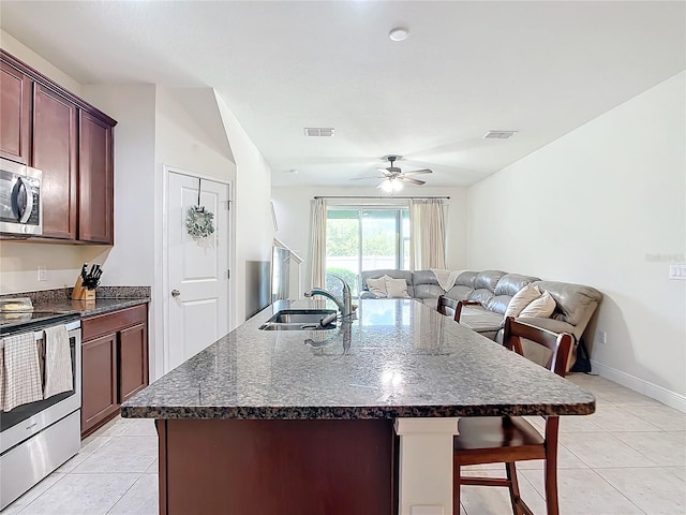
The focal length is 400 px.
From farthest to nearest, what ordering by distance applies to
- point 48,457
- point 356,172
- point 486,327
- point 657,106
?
point 356,172
point 486,327
point 657,106
point 48,457

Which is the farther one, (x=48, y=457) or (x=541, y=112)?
(x=541, y=112)

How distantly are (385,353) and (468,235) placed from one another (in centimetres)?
696

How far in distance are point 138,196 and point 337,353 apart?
280cm

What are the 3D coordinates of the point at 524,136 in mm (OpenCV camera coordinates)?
(2137, -1418, 4652)

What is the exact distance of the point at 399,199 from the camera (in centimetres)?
784

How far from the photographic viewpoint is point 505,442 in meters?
1.35

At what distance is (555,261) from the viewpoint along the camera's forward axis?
4.78 meters

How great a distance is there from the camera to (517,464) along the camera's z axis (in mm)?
2264

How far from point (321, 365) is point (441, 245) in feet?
22.4

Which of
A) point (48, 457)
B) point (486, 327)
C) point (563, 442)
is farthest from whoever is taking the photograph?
point (486, 327)

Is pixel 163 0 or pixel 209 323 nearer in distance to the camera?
pixel 163 0

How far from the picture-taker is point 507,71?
3059 millimetres

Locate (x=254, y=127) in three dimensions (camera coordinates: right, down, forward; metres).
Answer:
(-0.98, -1.44, 4.37)

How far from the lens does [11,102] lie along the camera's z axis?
2320 mm

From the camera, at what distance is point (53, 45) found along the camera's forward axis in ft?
9.03

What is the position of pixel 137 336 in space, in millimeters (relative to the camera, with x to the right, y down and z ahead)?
(-1645, 631, 3170)

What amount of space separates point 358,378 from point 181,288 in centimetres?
297

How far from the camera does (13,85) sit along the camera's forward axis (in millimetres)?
2328

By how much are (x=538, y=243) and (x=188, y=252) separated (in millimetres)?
4295

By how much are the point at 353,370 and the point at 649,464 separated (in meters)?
2.27

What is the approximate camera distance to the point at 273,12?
2346 millimetres

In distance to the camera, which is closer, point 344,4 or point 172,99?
point 344,4
